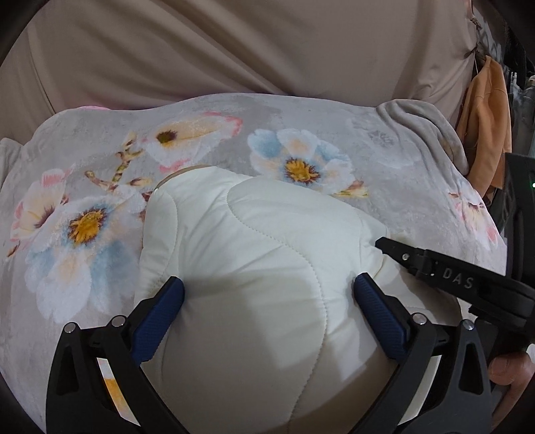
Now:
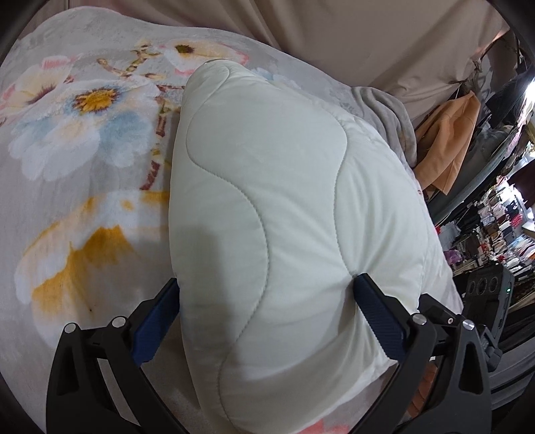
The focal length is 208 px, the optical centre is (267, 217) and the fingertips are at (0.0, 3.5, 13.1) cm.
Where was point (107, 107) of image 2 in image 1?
[95, 236]
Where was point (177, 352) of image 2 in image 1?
out of view
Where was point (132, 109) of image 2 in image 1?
[117, 237]
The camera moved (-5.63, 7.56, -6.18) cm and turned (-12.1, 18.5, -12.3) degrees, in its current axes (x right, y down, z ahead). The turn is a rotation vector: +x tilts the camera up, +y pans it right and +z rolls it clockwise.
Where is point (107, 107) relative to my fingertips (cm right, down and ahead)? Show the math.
In image 1: (95, 236)
Lens distortion: too large to triangulate
Depth by eye ≈ 16.7 cm
Right of the camera ≈ -19.5 cm
Down from the camera ≈ -13.4 cm
Offset = (right, down, depth) - fingertips = (-19.5, -13.4, 16.7) - (0.0, 3.5, 13.1) = (-19.5, -16.9, 3.6) cm
Is that point where the fingertips would close? no
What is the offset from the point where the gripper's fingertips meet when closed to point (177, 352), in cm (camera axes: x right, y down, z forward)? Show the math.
In image 1: out of view, so can't triangulate
Depth by eye ≈ 11.1 cm
Right of the camera ≈ -6.2 cm
Down from the camera ≈ 9.3 cm
Offset = (right, down, depth) - fingertips = (-6.2, 9.3, 11.1) - (0.0, 3.5, 13.1) = (-6.2, 5.8, -2.0) cm
Is that point where the fingertips would close? no
